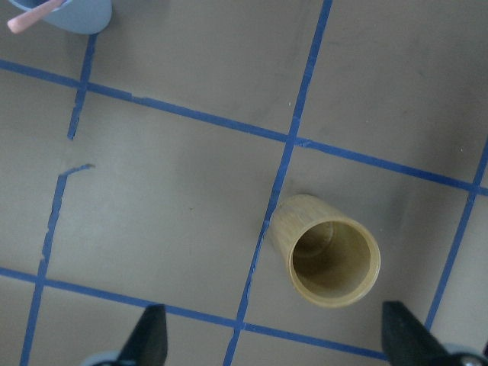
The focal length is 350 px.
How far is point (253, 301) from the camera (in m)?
0.436
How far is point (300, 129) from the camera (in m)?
0.414
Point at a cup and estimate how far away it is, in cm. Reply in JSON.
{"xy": [329, 252], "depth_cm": 40.4}
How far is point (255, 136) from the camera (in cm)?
41.3
